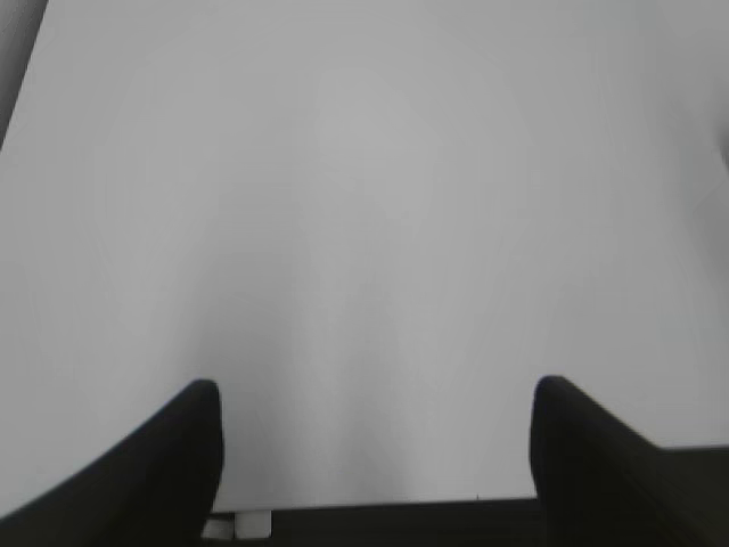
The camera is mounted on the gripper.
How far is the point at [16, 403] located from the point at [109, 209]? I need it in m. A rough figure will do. 0.14 m
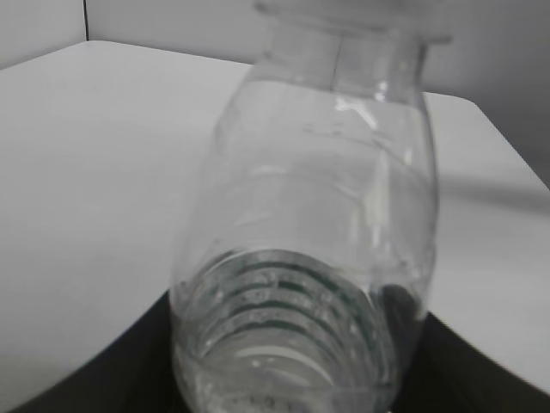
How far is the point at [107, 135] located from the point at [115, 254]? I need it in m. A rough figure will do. 0.18 m
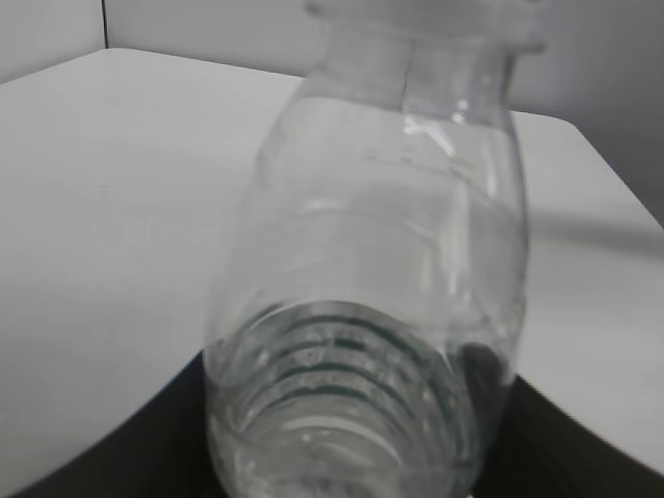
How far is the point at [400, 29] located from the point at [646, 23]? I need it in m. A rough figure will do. 0.28 m
